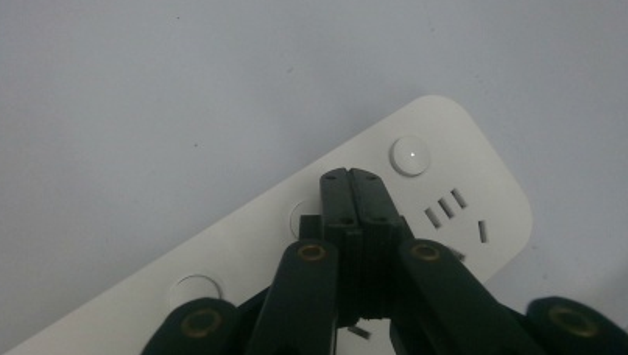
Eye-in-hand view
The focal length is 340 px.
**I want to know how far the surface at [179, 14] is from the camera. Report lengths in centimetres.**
15.3 cm

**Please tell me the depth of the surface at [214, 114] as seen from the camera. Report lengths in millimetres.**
147 mm

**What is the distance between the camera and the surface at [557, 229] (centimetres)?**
17.0 cm

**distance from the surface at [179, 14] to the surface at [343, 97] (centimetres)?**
8.4 cm

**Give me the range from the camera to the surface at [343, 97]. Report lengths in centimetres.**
16.1 cm

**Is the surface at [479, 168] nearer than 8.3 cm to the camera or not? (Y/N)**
N

